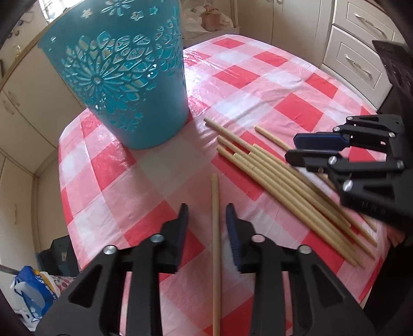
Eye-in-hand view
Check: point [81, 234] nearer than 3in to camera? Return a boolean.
False
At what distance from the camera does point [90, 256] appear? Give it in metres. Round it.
0.12m
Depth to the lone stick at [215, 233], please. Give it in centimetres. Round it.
13cm
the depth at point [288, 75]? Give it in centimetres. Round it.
22cm
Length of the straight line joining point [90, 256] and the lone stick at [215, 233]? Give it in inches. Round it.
6in
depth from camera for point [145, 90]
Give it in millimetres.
111mm
